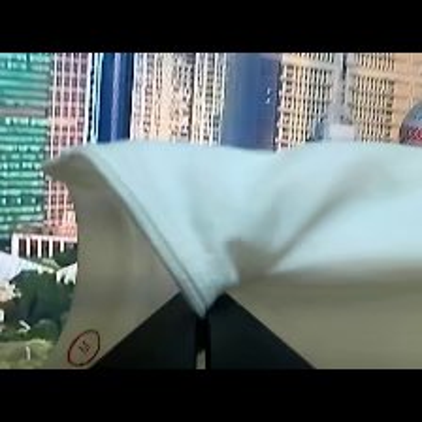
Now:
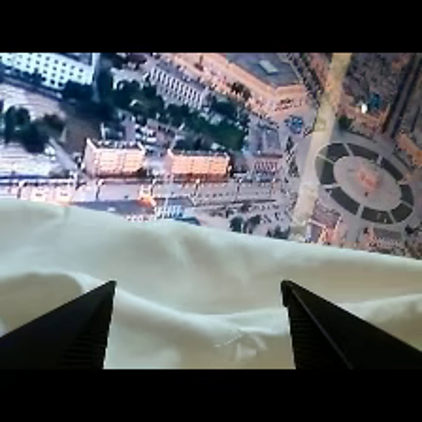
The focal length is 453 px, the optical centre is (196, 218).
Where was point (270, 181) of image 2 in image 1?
out of view
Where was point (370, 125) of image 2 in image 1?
out of view
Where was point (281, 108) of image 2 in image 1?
out of view
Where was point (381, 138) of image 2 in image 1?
out of view
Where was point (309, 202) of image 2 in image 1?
out of view
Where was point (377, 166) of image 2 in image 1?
out of view
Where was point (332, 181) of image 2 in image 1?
out of view
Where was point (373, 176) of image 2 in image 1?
out of view
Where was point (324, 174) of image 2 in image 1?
out of view
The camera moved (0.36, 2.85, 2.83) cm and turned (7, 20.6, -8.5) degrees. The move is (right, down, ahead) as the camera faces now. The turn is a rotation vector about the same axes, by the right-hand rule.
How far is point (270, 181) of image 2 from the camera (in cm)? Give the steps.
In image 1: out of view, so can't triangulate
Depth: about 34.0 cm
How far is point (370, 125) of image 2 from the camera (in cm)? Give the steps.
In image 1: out of view, so can't triangulate
Depth: about 39.9 cm
